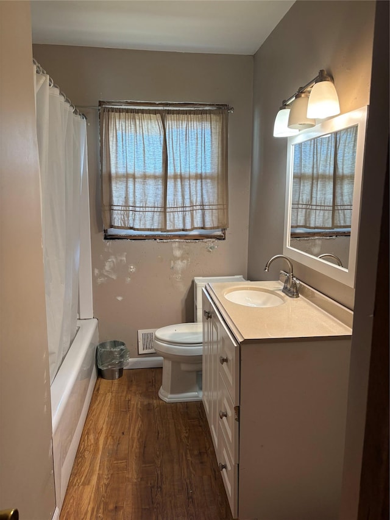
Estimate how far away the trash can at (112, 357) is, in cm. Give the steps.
Edge pixels: (112, 340), (112, 380)
Real size ≈ 31.2 cm
Size in the image = 380 - 340 = 40 px
Focal length ≈ 390 px
Distance = focal length * real size / size in the image = 390 * 31.2 / 40 = 304.2 cm
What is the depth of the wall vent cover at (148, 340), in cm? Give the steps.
Edge pixels: (146, 329), (146, 354)
Real size ≈ 21.1 cm
Size in the image = 354 - 329 = 25 px
Distance = focal length * real size / size in the image = 390 * 21.1 / 25 = 329.2 cm
